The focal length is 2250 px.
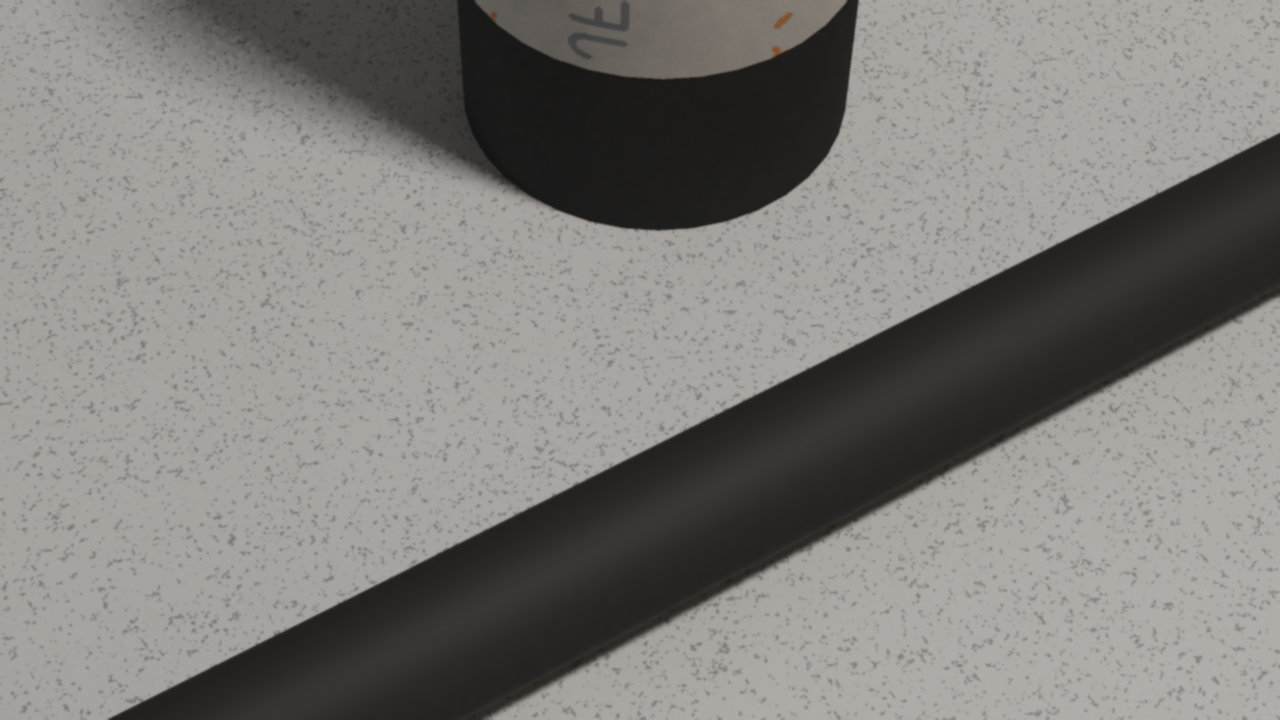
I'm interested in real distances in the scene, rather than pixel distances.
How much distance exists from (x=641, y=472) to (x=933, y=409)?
50 millimetres

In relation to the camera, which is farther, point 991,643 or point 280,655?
point 991,643

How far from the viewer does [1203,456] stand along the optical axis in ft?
1.29

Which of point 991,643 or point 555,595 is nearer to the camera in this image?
point 555,595

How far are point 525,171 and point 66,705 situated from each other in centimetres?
13.1

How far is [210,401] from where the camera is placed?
396mm

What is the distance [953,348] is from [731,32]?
0.217ft

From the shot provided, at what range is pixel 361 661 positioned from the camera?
336mm

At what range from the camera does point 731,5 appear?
38.0 centimetres

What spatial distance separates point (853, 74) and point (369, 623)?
16.8 cm

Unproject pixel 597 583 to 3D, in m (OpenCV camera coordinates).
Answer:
(-0.007, 0.035, 0.348)

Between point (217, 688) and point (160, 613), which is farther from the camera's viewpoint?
point (160, 613)

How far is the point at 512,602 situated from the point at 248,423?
0.245 feet

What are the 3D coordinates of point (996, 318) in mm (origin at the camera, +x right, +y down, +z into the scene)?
(60, -7, 378)

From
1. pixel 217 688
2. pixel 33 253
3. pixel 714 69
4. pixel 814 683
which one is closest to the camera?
pixel 217 688

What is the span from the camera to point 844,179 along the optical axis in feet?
1.42

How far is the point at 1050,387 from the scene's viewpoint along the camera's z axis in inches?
15.00

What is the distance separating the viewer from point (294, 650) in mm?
336

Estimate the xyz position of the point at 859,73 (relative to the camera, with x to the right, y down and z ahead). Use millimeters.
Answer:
(44, -57, 449)

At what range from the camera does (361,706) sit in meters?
0.33

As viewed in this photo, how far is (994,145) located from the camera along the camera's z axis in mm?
437

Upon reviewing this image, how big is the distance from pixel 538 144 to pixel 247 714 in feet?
0.43

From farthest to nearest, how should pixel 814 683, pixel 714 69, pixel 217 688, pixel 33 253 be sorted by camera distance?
pixel 33 253
pixel 714 69
pixel 814 683
pixel 217 688
